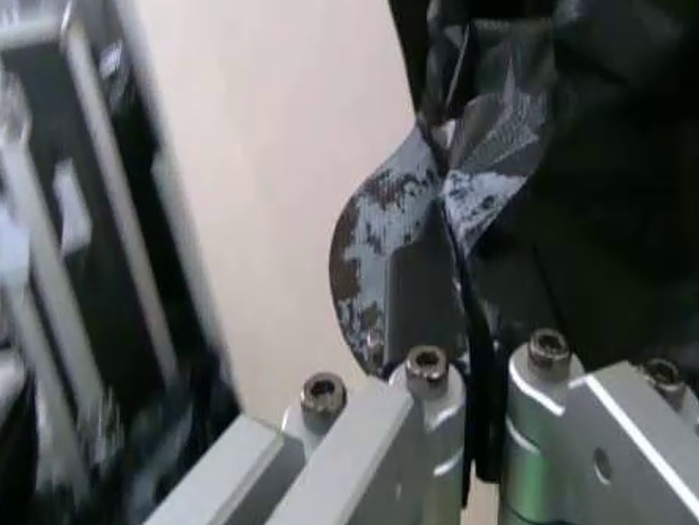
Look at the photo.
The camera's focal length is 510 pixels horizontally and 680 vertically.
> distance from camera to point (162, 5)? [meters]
0.604
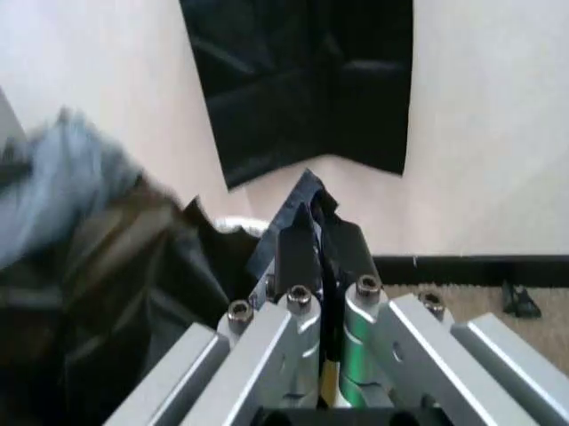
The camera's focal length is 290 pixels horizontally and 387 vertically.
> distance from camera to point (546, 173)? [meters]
0.431
